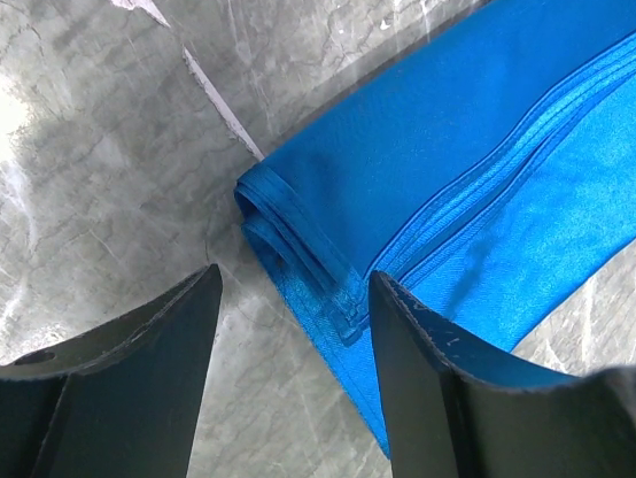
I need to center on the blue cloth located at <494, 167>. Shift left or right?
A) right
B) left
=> A)
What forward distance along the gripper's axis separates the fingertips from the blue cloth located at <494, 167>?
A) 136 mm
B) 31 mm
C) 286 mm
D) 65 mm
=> D)
